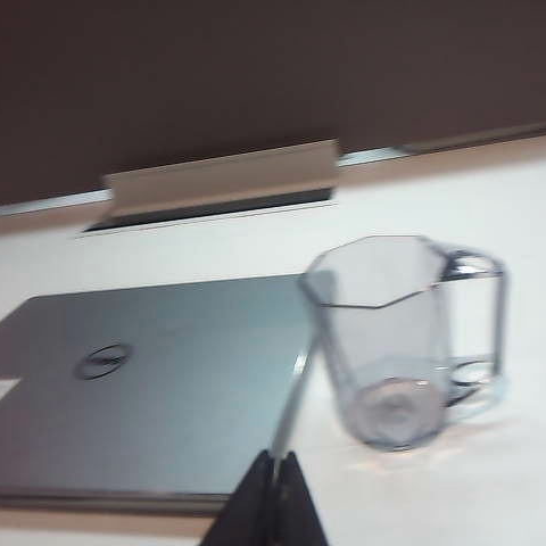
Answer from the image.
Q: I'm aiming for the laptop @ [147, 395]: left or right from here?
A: Left.
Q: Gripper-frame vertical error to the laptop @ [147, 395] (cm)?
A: Down by 17.5 centimetres.
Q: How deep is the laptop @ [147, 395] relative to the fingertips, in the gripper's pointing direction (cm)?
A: ~19.3 centimetres.
